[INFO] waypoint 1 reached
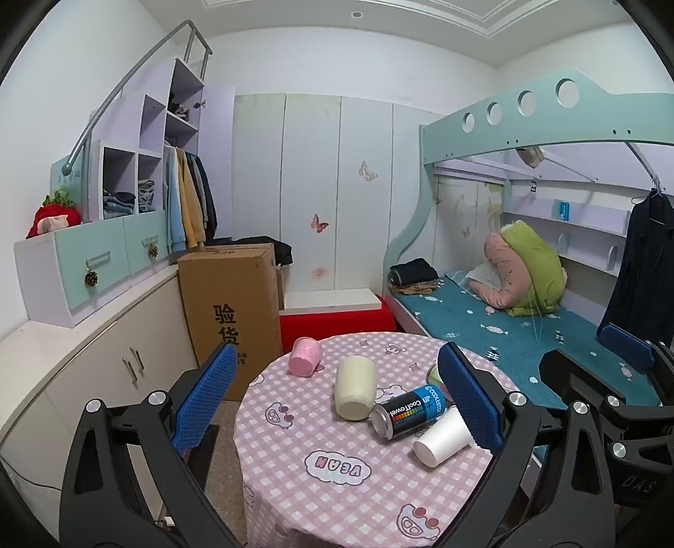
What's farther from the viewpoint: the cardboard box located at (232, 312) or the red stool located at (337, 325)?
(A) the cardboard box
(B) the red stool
B
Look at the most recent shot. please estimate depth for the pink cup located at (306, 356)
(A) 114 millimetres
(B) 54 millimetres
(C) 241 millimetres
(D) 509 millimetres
D
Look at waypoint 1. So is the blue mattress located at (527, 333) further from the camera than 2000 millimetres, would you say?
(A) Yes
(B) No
B
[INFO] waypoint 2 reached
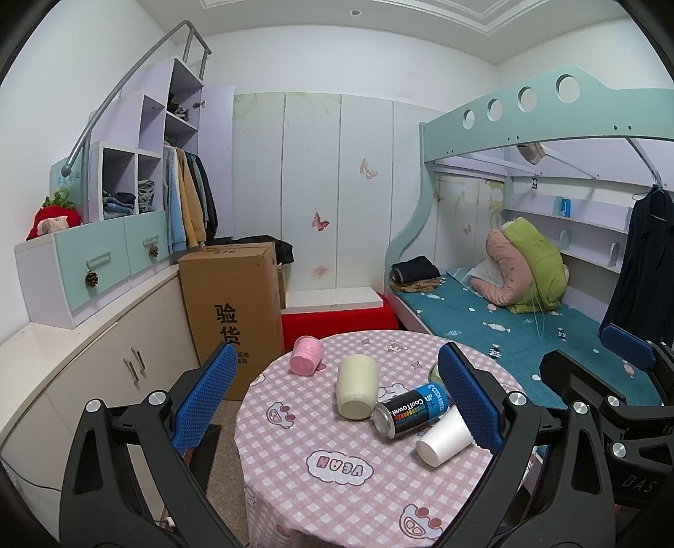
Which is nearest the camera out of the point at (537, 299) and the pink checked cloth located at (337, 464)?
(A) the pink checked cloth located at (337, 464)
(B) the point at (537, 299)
A
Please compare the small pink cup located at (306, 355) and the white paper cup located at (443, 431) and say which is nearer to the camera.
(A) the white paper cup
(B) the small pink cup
A
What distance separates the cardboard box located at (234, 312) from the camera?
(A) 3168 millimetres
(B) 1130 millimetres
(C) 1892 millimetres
B
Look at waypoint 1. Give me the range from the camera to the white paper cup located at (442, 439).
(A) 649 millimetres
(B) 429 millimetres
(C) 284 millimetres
C
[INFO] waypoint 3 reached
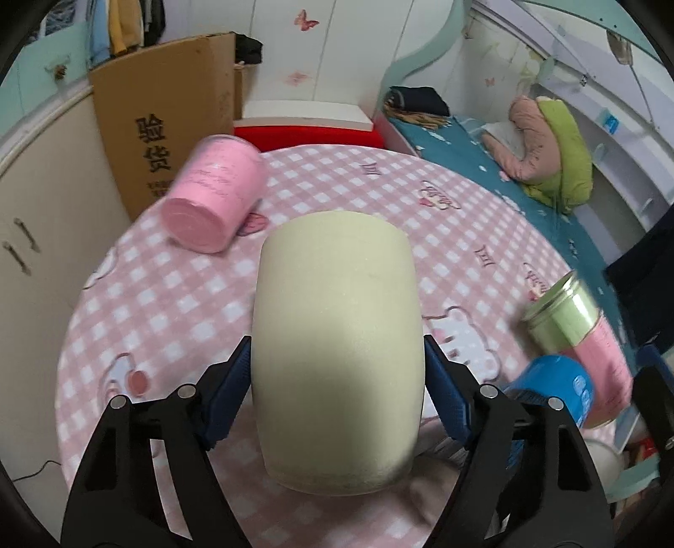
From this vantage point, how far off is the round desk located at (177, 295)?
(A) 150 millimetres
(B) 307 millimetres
A
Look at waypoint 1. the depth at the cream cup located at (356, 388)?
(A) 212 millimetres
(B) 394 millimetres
B
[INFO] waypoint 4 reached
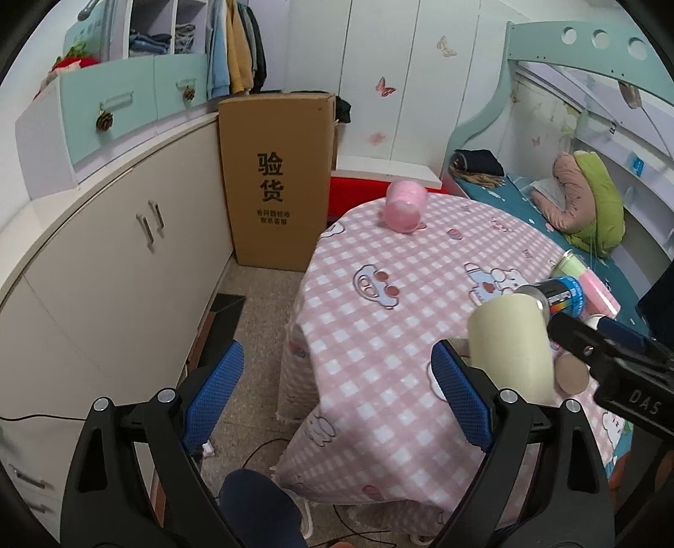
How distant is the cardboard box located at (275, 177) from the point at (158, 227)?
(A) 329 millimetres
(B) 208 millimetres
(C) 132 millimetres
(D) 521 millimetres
D
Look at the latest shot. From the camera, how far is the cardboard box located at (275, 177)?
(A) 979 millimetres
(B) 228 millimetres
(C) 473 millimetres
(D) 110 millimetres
A
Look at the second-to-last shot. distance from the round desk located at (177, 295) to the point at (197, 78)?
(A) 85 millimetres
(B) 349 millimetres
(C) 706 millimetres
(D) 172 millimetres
C
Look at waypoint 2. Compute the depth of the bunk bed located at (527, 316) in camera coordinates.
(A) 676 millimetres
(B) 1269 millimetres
B
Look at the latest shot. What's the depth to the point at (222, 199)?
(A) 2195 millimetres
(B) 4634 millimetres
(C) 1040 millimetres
C
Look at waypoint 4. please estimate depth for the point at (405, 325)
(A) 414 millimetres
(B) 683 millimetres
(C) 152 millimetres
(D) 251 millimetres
D
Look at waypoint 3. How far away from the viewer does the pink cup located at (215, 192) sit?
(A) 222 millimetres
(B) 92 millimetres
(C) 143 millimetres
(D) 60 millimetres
C
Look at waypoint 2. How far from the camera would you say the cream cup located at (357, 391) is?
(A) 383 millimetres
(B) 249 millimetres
A
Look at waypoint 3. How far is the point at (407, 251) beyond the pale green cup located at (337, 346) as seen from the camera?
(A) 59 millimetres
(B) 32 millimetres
B
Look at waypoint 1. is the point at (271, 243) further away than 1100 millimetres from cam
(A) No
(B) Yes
B
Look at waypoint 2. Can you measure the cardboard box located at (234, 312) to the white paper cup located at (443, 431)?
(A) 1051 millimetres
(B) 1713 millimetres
A
